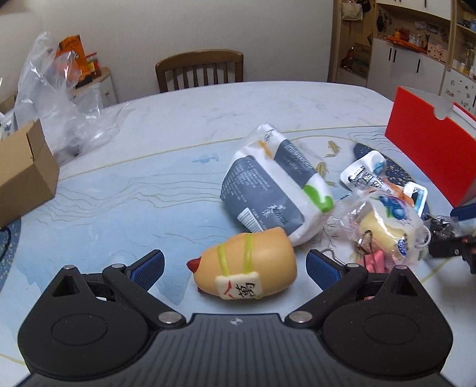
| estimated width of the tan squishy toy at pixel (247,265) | 4.5 centimeters |
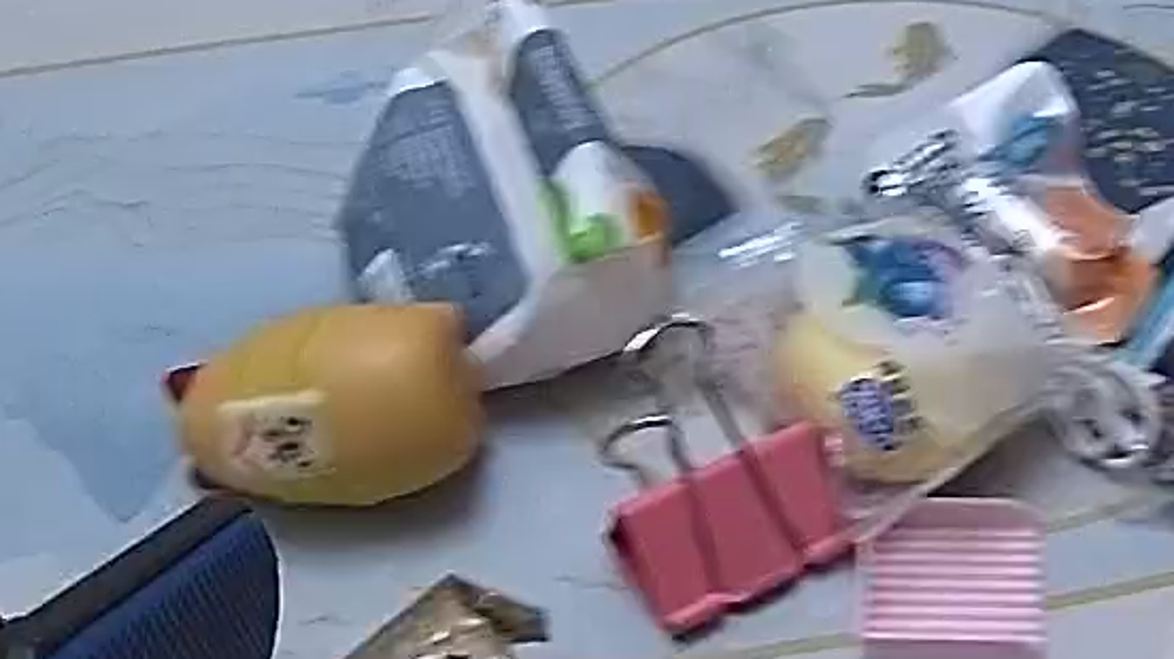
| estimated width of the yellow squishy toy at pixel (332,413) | 4.9 centimeters |
